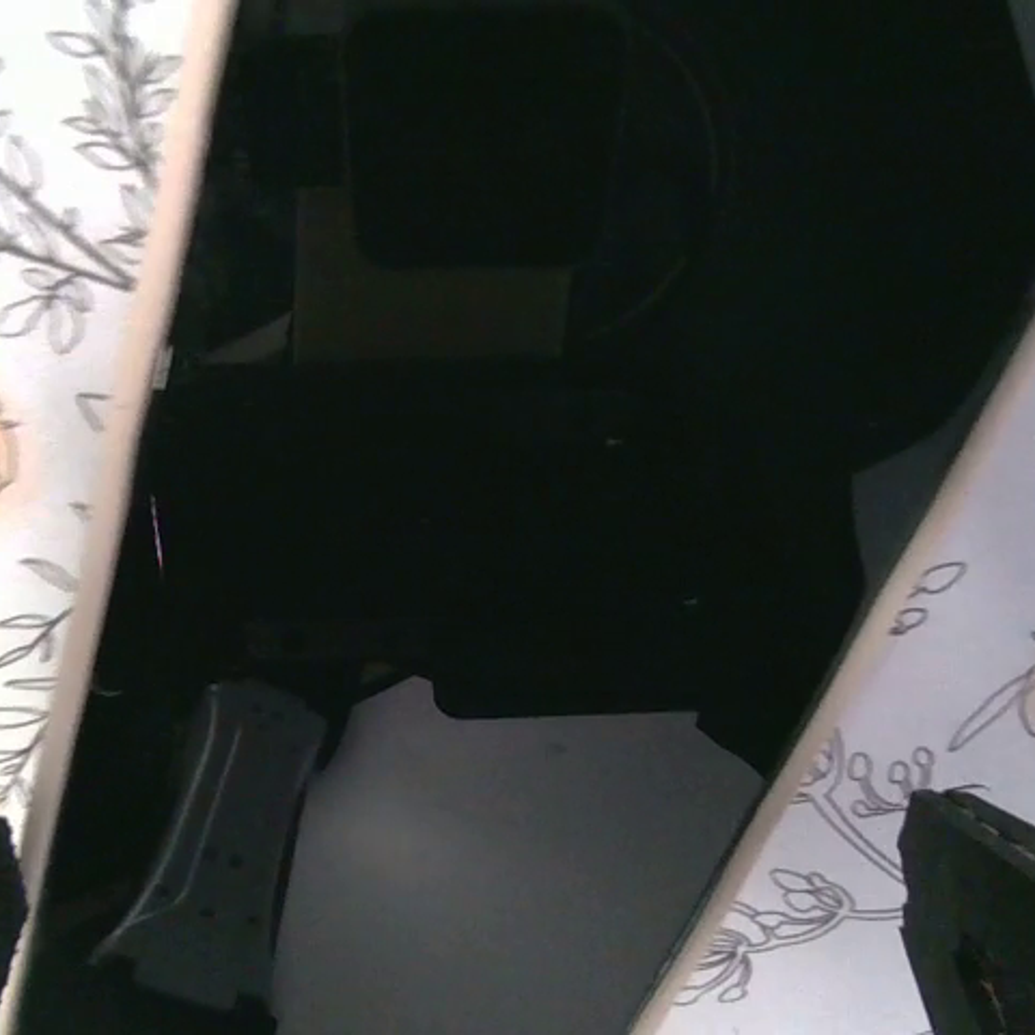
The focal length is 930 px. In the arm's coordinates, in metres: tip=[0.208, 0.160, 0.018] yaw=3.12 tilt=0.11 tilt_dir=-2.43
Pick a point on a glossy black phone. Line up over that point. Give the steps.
Glossy black phone: pixel (568, 430)
Where the gripper would land: (460, 772)
Gap right in the image ≈ 0.011 m
Gap up in the image ≈ 0.041 m
Image right, in the arm's axes = (cos(yaw), sin(yaw)) = (cos(3.12), sin(3.12)) = (-1.000, 0.022)
Image up, in the arm's axes = (-sin(yaw), cos(yaw)) = (-0.022, -1.000)
Move = gap right × image right + gap up × image up = 0.011 × (-1.000, 0.022) + 0.041 × (-0.022, -1.000) = (-0.012, -0.041) m
New position = tip + move = (0.208, 0.160) + (-0.012, -0.041) = (0.196, 0.119) m
Length of the move = √((-0.012)² + (-0.041)²) = 0.043 m
Lined up to begin with (within 0.02 m)? 0.043 ≥ 0.02, so no
